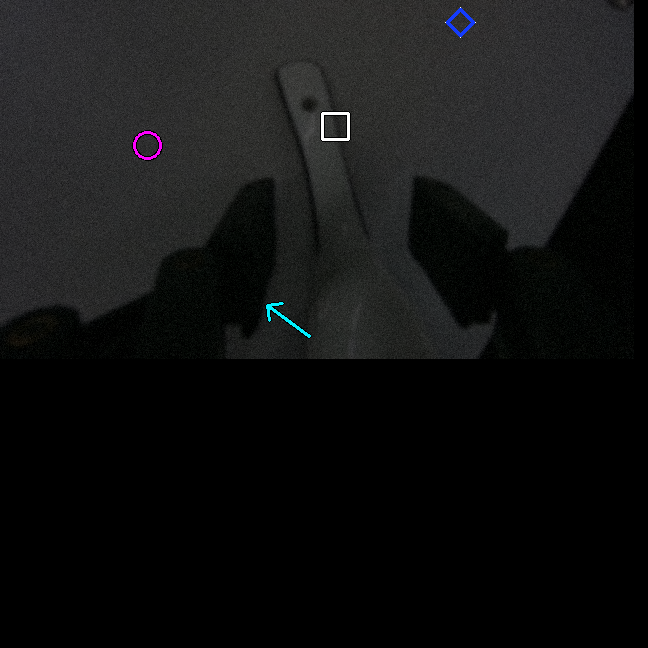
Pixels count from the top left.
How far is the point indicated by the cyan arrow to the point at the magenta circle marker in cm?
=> roughly 6.9 cm
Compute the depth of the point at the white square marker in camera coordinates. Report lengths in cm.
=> roughly 11.1 cm
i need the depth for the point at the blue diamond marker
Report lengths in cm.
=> roughly 13.4 cm
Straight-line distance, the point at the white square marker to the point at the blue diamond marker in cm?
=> roughly 7.5 cm
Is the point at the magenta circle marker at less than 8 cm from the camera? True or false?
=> false
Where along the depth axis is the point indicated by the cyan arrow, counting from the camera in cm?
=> roughly 11.4 cm
